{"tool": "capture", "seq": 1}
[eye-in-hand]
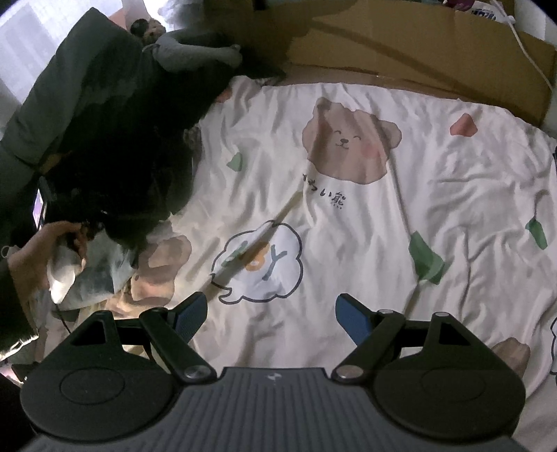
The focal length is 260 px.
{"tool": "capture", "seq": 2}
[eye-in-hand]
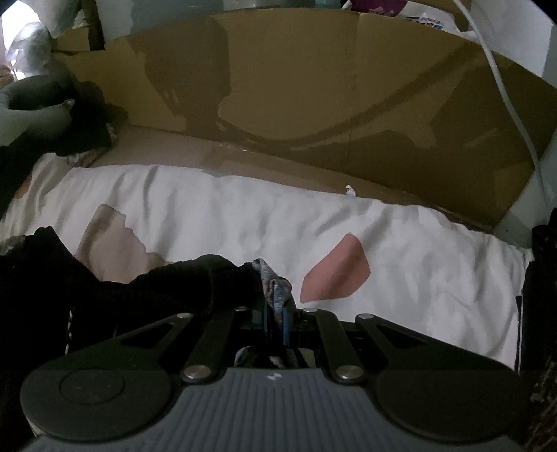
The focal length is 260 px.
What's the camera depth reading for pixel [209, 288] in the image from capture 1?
Roughly 0.364 m.
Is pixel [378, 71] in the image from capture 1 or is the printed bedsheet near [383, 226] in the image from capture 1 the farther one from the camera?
Pixel [378, 71] in the image from capture 1.
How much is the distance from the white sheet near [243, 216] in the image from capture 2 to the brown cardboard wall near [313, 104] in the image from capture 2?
Roughly 0.159 m.
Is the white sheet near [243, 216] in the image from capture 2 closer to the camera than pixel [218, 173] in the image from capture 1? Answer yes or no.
Yes.
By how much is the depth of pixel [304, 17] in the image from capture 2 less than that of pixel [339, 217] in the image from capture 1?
0.157 m.
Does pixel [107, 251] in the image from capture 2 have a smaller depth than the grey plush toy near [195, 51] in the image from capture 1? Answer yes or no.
Yes.
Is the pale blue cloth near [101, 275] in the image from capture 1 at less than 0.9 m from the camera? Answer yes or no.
Yes.
